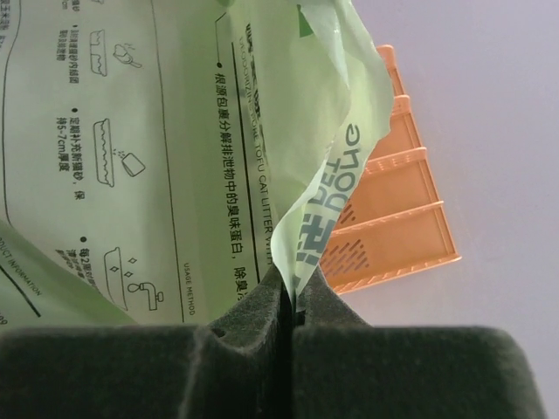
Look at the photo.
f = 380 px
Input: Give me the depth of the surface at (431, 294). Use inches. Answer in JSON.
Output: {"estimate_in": 23.0}
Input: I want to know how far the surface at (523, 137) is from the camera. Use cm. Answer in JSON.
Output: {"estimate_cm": 55.1}
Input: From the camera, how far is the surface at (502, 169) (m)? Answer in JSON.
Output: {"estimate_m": 0.559}
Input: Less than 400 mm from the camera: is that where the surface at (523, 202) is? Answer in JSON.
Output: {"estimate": false}
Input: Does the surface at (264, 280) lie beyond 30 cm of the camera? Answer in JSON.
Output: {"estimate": false}
